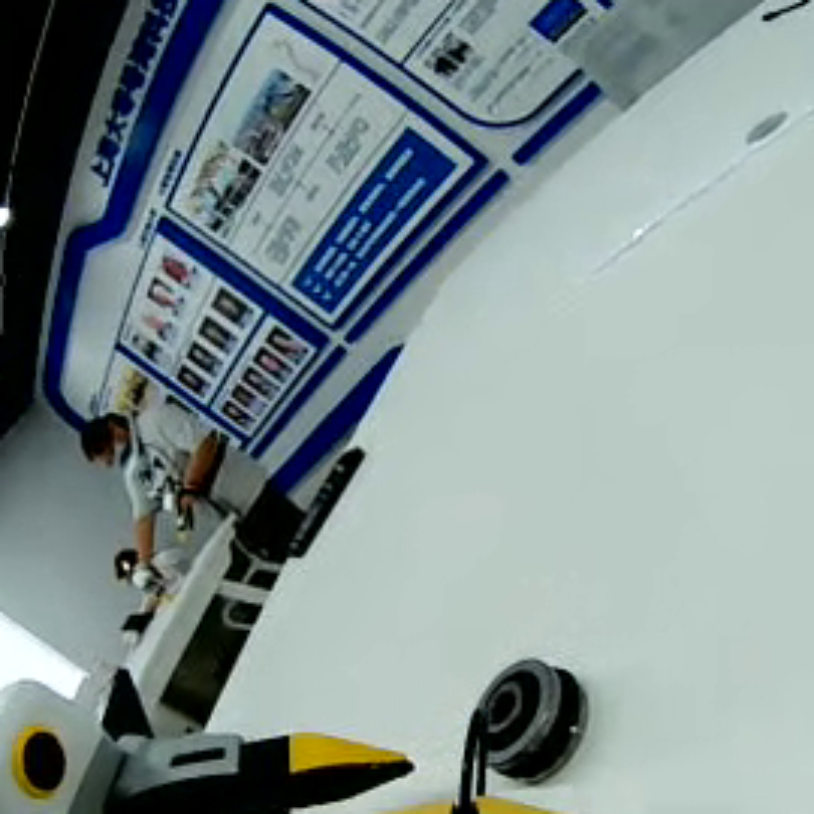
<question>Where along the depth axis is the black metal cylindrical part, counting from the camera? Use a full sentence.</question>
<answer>The black metal cylindrical part appears at a camera distance of 0.201 meters.</answer>
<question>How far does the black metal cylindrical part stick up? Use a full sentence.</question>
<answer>In this pose, the height of the black metal cylindrical part is 0.021 meters.</answer>
